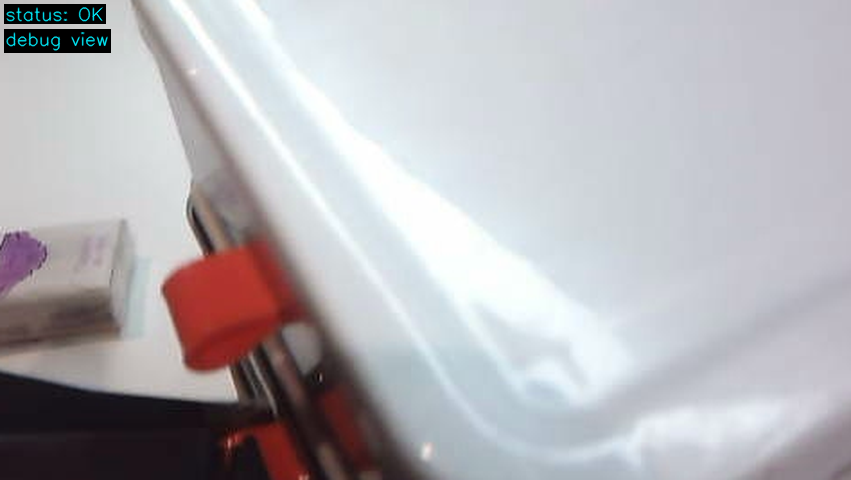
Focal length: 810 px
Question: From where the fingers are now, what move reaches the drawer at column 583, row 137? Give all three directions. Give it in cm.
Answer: Right by 4.6 cm; up by 2.5 cm; forward by 3.5 cm

